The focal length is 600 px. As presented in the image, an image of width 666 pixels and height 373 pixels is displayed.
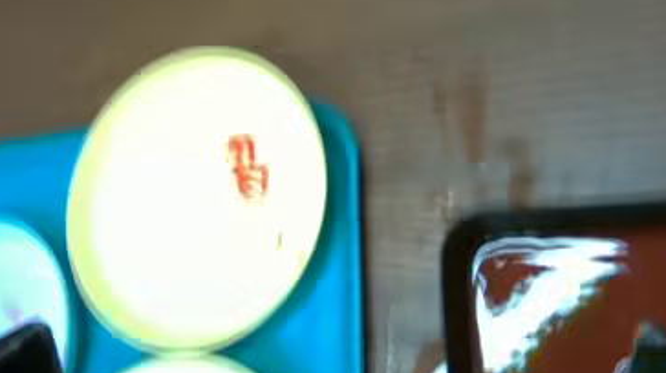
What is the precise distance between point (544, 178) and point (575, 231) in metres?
0.04

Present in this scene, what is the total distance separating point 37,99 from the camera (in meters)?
0.49

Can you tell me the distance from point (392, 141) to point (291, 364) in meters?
0.14

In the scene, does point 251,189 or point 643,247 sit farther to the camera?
point 251,189

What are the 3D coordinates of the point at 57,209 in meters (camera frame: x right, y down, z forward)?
(-0.202, 0.016, 0.440)

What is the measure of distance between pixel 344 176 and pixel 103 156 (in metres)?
0.17

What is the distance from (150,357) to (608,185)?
28.7 centimetres

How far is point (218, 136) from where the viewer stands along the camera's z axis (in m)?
0.39

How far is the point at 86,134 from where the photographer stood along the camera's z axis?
44.4 cm

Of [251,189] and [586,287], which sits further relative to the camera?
[251,189]

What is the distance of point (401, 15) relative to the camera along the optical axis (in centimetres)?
38.9

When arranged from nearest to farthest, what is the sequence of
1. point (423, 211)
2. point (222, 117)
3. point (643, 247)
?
point (643, 247)
point (423, 211)
point (222, 117)

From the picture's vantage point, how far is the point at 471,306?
317 millimetres

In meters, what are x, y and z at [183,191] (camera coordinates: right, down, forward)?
(-0.098, 0.002, 0.395)

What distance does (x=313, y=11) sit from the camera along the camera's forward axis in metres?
0.42

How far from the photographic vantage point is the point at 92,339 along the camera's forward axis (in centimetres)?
39.6

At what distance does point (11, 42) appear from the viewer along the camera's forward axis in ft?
1.72
